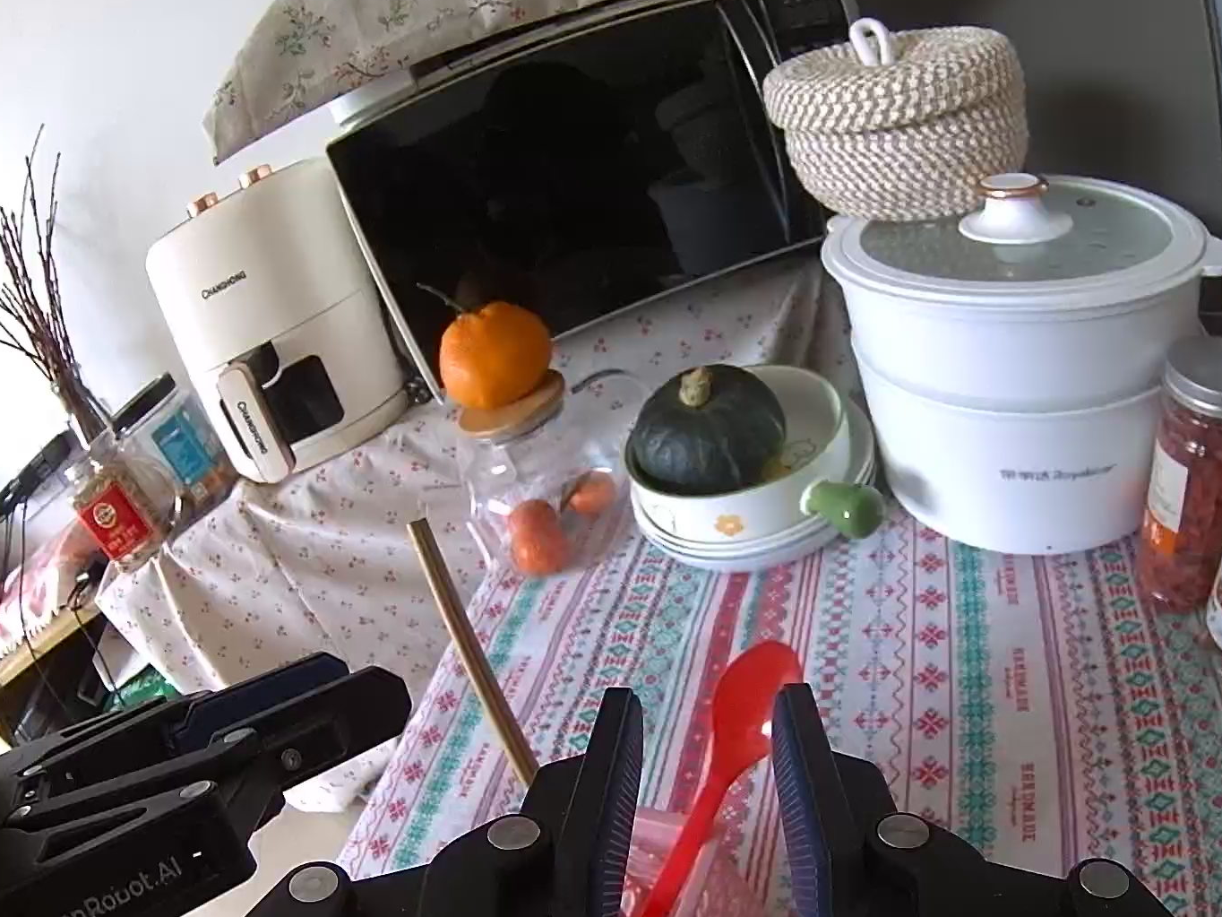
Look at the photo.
Tell me if the dark squash at (707, 434) would slide into a 70 millimeters opening without touching the sides.
No.
how far is it the red plastic spoon at (742, 705) to the wooden chopstick at (469, 648)
A rough figure will do.
103 millimeters.
